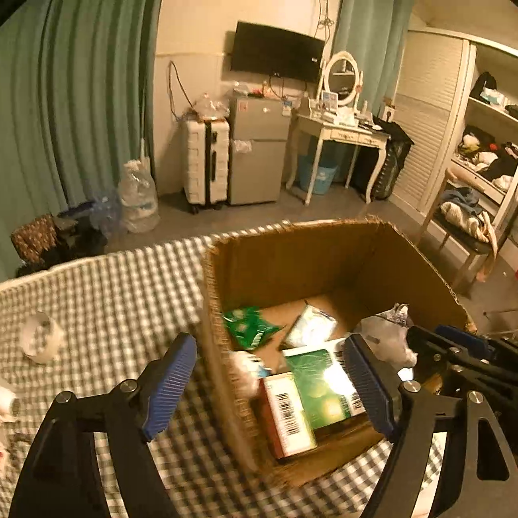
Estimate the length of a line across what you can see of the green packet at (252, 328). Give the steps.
Physical span ≈ 6.0 cm
Edges: (238, 308), (264, 344)
Apparent span = √((264 - 238)² + (344 - 308)²) = 44 px
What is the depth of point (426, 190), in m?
1.793
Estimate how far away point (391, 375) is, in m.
0.081
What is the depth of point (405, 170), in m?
1.936
